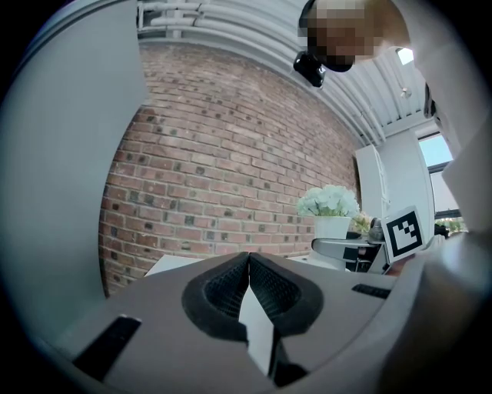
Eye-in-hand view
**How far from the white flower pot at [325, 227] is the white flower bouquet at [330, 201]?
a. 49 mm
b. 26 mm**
a

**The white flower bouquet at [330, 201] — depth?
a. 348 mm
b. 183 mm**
b

